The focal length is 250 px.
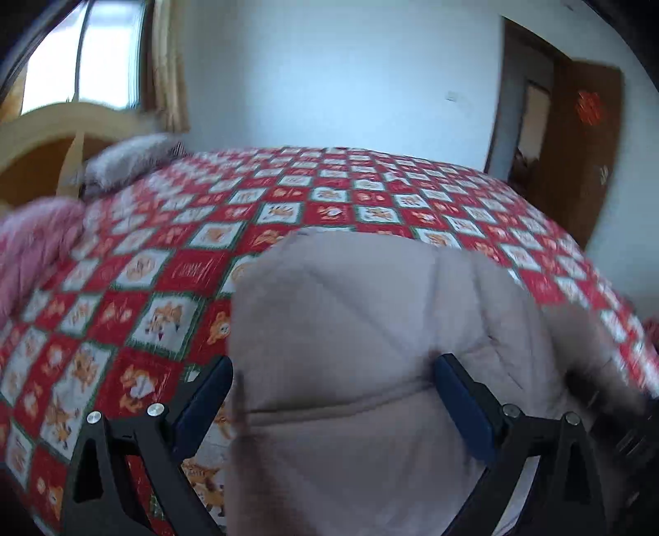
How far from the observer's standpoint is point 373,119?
1.596 metres

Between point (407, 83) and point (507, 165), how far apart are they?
95.16 inches

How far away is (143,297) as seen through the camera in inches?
10.70

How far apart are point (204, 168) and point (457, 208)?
2.817 feet

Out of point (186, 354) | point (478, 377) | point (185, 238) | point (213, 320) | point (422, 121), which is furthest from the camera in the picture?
point (422, 121)

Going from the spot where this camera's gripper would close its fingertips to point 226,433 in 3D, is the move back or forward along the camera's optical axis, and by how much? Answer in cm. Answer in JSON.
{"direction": "forward", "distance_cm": 4.0}

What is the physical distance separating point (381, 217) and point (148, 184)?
820 mm

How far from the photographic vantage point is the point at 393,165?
84.5 centimetres

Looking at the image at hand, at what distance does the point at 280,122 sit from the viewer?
160.0cm

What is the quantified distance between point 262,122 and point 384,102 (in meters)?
0.922

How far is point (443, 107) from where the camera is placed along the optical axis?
4.870 feet

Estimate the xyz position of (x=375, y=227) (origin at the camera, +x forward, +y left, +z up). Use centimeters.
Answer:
(43.2, -7.7, 9.8)

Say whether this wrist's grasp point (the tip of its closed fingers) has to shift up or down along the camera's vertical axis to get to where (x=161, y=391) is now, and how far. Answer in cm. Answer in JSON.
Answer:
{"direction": "down", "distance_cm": 6.9}

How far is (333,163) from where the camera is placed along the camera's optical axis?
0.799 metres

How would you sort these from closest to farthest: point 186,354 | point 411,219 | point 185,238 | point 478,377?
point 478,377 → point 186,354 → point 185,238 → point 411,219

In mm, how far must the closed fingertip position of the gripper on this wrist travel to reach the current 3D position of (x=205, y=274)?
257

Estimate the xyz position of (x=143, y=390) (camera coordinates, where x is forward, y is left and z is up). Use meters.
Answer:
(0.181, 0.185, -0.104)

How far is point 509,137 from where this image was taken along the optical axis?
2.437 m

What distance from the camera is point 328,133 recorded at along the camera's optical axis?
5.473 ft

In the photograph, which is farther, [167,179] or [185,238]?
[167,179]

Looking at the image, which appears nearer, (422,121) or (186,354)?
(186,354)

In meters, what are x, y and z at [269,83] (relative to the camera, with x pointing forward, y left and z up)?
(1.395, 0.460, 1.475)

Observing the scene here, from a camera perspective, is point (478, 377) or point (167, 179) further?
point (167, 179)

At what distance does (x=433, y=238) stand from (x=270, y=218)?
29.6cm

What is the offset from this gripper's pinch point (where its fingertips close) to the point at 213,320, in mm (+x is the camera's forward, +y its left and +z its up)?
(137, 136, -7)

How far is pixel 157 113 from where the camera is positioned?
1.088m

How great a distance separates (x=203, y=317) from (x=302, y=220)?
0.254 meters
